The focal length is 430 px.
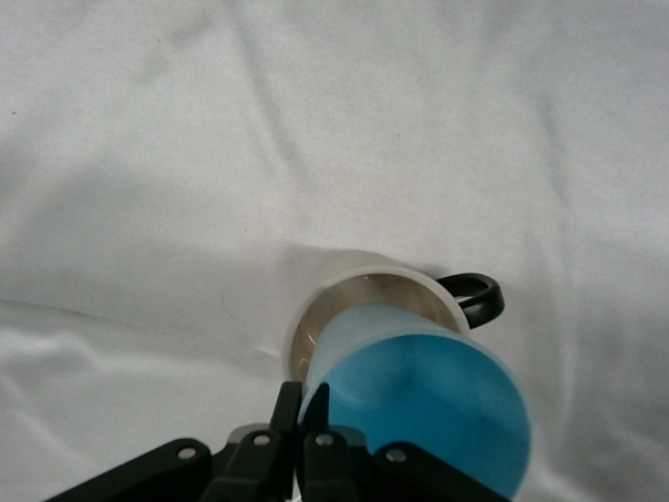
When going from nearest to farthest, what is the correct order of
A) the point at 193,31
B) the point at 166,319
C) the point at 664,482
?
the point at 193,31 < the point at 166,319 < the point at 664,482

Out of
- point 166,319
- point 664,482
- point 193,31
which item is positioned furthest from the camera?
point 664,482

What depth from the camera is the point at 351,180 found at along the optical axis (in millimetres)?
284

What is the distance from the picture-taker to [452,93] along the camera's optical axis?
28.0 centimetres

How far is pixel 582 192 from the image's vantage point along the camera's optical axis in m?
0.291

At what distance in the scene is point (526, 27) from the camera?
0.277 metres

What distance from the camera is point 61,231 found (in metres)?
0.279

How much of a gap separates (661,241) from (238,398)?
0.315 metres

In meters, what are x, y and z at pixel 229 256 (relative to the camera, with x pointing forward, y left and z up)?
(0.286, 0.070, -0.004)

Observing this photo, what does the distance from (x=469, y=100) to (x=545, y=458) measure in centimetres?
26.4

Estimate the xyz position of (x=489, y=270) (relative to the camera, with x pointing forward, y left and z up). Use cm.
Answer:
(29.6, -10.6, -1.4)

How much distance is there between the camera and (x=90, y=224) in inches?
11.00

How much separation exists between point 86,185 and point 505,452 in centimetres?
27.9

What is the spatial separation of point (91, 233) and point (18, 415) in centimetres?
14.0

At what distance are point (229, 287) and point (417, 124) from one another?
164mm

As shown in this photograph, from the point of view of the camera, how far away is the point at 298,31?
10.67 inches

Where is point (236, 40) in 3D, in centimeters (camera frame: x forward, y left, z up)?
(27.0, 6.2, 13.2)

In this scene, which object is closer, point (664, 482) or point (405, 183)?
point (405, 183)

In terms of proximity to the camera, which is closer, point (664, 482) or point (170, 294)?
point (170, 294)

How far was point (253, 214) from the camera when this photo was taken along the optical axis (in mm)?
284

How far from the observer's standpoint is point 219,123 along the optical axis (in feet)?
0.904

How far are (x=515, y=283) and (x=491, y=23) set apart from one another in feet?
0.561
